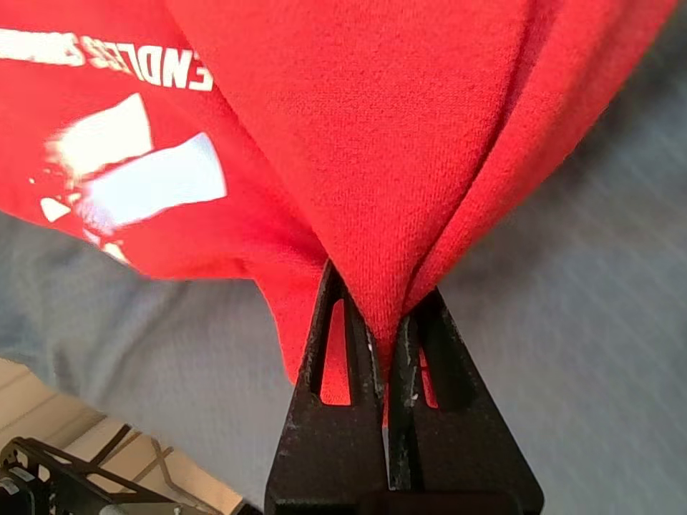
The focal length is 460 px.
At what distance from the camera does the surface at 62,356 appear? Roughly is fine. 31 cm
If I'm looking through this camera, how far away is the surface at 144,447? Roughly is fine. 148 cm
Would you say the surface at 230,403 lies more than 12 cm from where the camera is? yes
